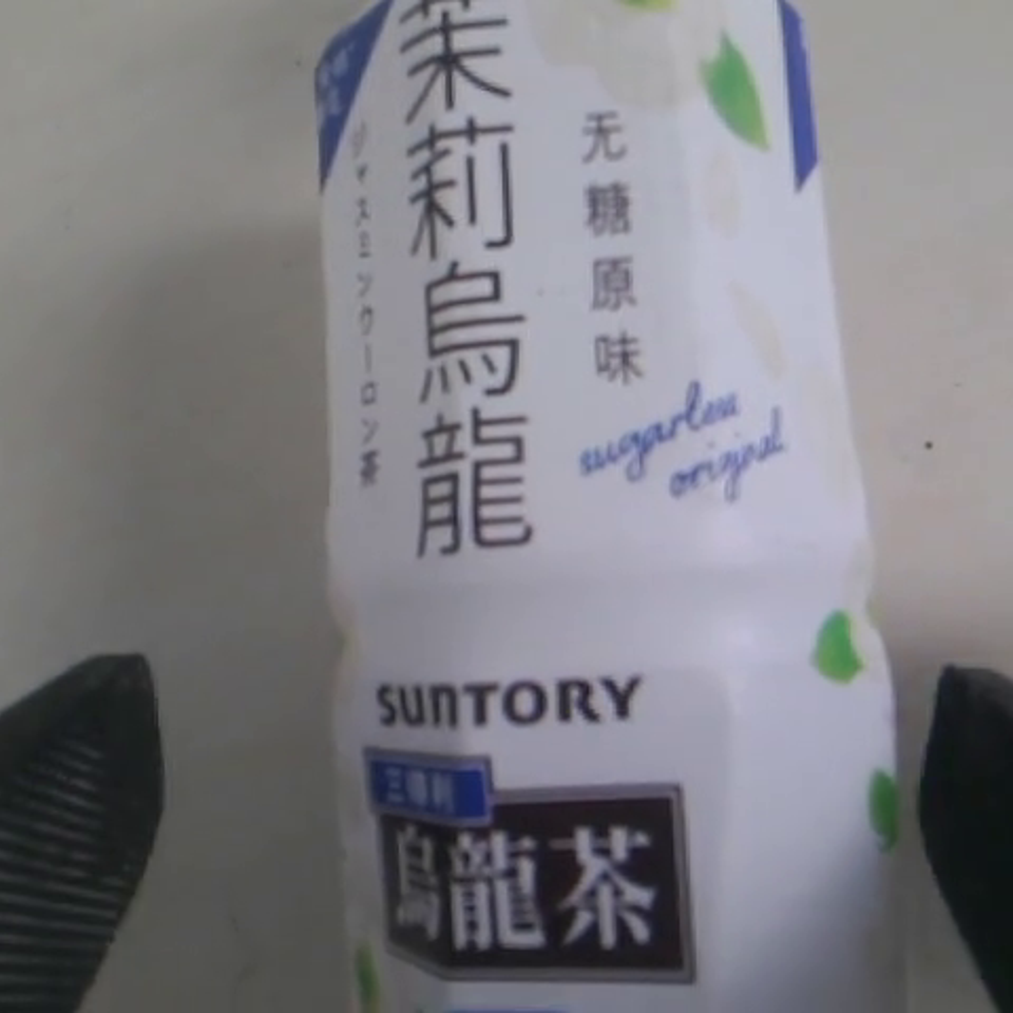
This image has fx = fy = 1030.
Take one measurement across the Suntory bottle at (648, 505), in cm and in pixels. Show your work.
Real size: about 5.9 cm
Endpoints: (328, 514), (866, 500)
Size in the image = sqrt((866 - 328)^2 + (514 - 500)^2) = 538 px
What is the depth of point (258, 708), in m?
0.161
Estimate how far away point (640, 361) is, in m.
0.100
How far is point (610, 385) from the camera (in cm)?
9.9
